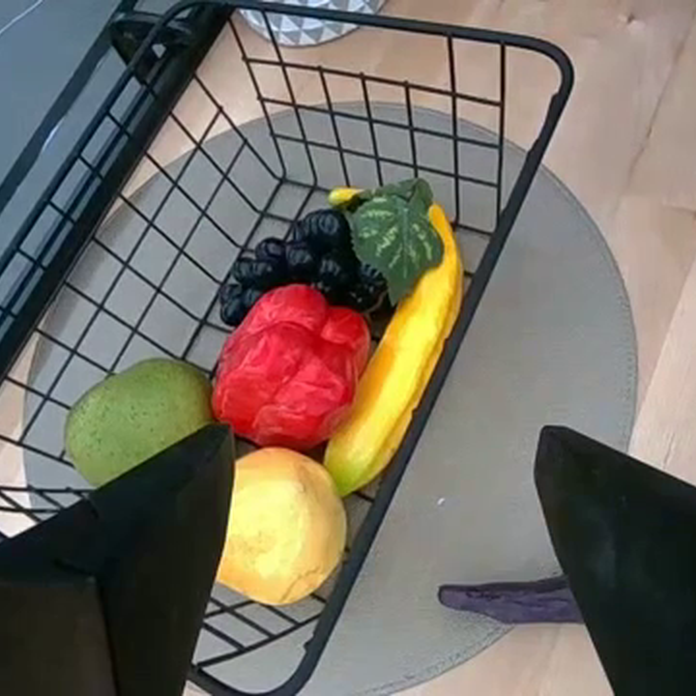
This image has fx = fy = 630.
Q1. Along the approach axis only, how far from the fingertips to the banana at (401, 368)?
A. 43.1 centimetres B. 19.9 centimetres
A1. B

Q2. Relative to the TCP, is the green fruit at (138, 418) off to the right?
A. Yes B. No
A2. B

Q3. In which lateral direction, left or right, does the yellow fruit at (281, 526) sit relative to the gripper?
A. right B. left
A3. B

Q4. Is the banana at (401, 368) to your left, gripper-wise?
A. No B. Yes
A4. A

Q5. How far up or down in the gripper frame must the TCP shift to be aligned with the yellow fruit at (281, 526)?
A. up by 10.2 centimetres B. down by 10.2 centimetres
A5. B

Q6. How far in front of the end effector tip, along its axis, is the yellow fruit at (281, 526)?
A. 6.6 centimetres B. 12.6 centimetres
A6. B

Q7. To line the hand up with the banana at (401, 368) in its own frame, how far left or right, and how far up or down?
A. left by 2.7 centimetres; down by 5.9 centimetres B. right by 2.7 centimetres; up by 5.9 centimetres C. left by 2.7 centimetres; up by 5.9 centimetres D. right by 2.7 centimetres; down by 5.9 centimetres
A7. D

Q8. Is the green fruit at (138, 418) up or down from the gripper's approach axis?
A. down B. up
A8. A

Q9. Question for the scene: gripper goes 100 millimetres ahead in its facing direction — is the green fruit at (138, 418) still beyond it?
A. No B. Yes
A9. B

